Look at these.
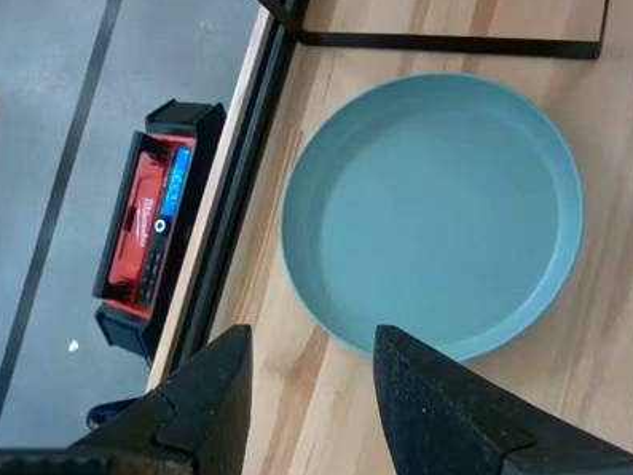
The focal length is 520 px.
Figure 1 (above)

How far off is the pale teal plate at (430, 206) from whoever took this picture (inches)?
13.6 inches
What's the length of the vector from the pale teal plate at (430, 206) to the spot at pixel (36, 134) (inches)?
76.3 inches
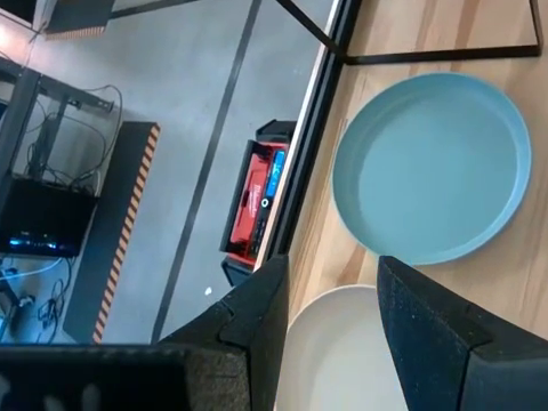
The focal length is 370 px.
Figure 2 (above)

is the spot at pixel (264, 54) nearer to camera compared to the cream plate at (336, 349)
No
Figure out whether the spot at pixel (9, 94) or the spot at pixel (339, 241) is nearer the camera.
The spot at pixel (339, 241)
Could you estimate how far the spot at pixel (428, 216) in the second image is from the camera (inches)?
13.3 inches
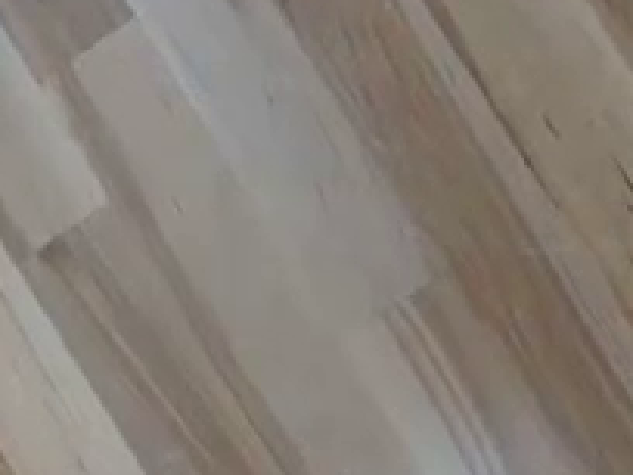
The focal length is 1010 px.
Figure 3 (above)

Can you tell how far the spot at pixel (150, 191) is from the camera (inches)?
14.7 inches
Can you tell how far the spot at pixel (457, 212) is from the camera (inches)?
14.0 inches
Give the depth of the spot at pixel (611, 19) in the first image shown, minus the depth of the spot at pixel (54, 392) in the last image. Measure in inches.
-2.1 inches
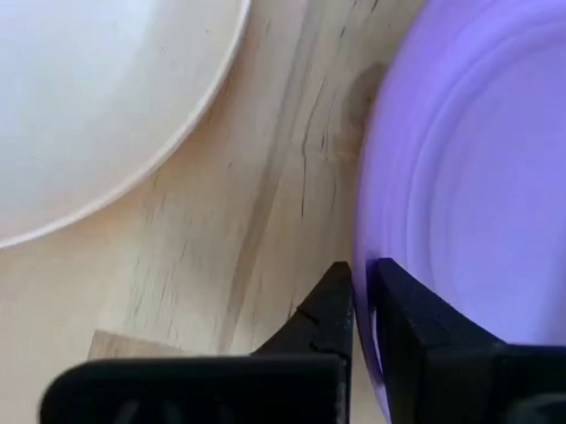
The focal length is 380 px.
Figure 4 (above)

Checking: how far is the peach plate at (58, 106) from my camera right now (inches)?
5.0 inches
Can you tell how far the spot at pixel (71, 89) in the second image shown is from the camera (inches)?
113.9 inches
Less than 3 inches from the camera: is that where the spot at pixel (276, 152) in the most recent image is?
No
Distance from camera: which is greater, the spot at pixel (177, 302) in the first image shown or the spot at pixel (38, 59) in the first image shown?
The spot at pixel (38, 59) in the first image shown
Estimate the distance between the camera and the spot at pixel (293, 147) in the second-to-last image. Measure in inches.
14.4 inches
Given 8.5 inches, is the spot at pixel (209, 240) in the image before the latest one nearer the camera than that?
No
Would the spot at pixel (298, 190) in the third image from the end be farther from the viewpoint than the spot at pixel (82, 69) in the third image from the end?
No
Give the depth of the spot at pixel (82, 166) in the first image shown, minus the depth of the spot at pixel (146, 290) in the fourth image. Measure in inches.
63.4 inches
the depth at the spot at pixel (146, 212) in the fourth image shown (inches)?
5.2 inches
